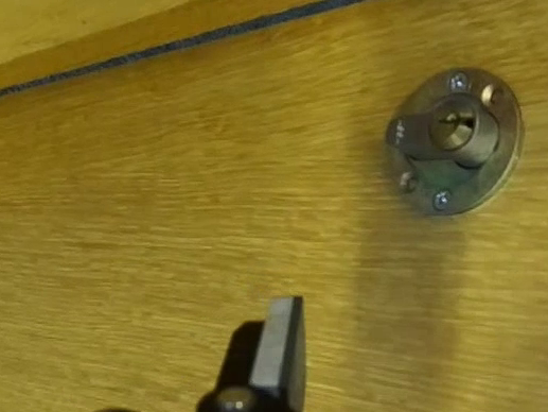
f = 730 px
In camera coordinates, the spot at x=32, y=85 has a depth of 40 centimeters.
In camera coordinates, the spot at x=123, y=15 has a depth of 29 centimeters.
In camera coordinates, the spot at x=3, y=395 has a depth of 35 centimeters.
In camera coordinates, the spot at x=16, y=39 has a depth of 33 centimeters.
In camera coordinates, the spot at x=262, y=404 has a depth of 11 centimeters.
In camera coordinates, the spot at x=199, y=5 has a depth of 27 centimeters.
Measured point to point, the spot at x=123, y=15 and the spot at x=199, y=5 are 3 centimeters apart.
